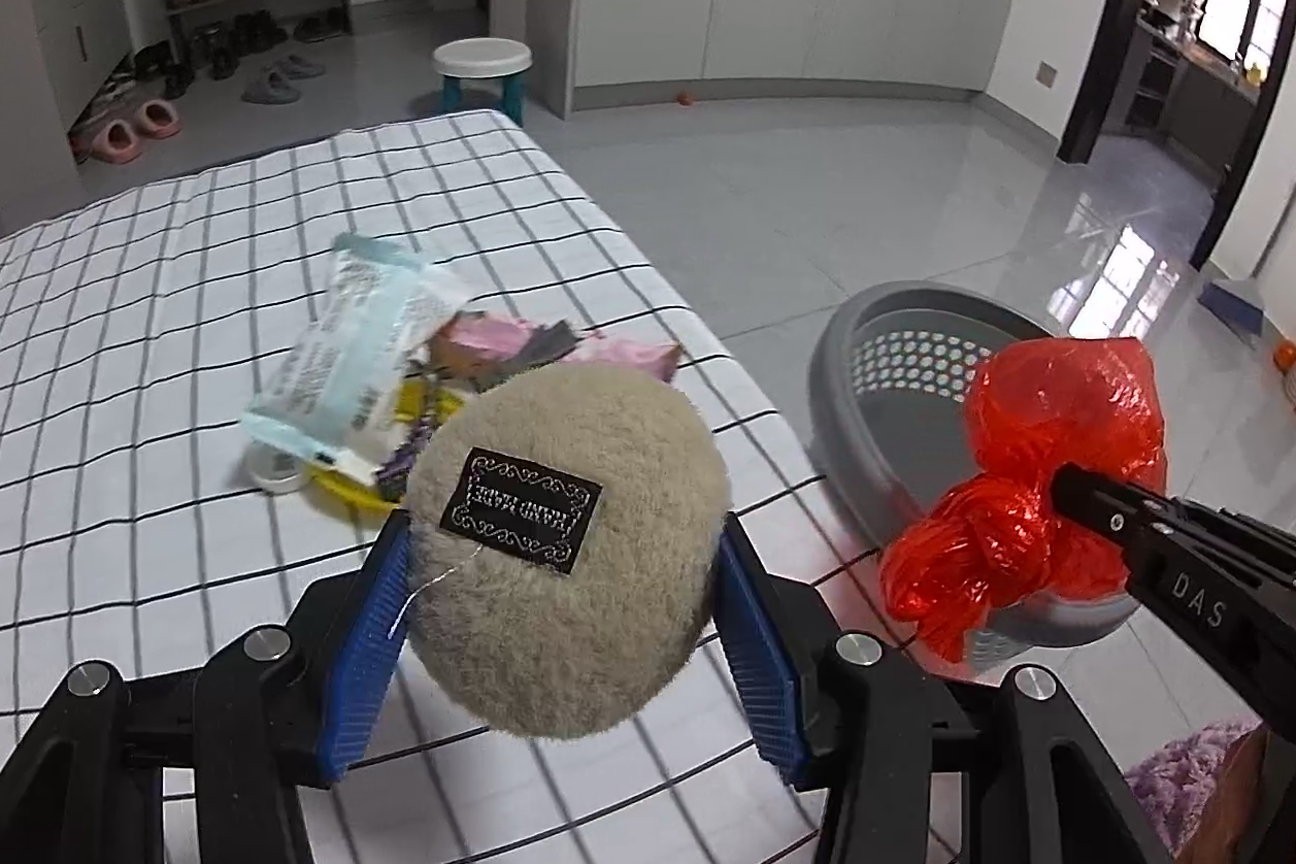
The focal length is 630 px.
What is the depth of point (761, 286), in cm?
114.1
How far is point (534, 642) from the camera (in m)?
0.095
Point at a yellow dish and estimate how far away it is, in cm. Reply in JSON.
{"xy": [347, 491], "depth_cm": 26.3}
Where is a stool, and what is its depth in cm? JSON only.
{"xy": [473, 58], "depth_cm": 144.6}
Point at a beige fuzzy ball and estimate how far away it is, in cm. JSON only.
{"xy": [537, 649], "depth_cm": 9.4}
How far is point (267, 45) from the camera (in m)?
2.217
